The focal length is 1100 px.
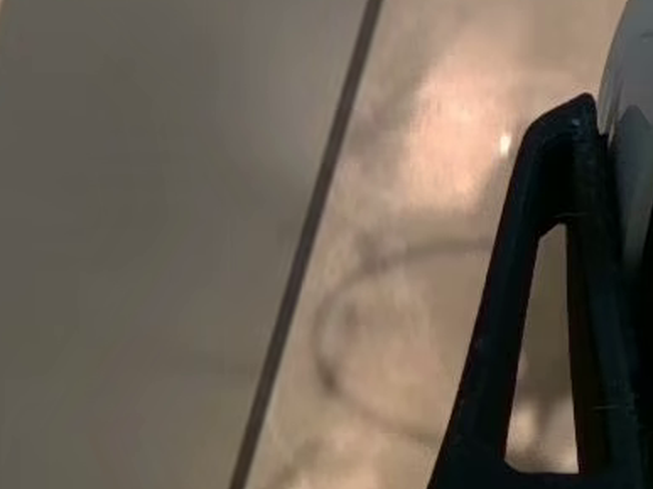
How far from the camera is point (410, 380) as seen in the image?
26.95 inches

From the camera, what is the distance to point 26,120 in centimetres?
31.3

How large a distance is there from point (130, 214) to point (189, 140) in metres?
0.043

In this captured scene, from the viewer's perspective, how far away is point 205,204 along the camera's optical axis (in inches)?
17.72

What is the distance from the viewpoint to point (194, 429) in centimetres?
51.9

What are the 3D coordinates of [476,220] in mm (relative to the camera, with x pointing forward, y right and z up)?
(680, 92, 15)

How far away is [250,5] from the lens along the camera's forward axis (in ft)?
1.436

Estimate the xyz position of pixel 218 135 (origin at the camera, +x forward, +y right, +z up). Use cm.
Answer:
(44.5, -4.1, 4.3)

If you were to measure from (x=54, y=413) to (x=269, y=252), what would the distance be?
18.4cm

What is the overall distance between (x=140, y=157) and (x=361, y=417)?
34.4cm

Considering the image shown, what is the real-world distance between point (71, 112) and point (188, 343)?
0.165m

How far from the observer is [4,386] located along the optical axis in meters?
0.344

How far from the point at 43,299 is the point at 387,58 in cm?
38.8

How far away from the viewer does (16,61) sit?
11.78 inches

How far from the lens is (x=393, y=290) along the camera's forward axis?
2.259 ft

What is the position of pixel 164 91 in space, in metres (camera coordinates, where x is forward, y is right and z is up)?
(0.388, -0.054, 0.052)

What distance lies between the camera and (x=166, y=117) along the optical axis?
39.3 centimetres

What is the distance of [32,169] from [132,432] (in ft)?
0.517
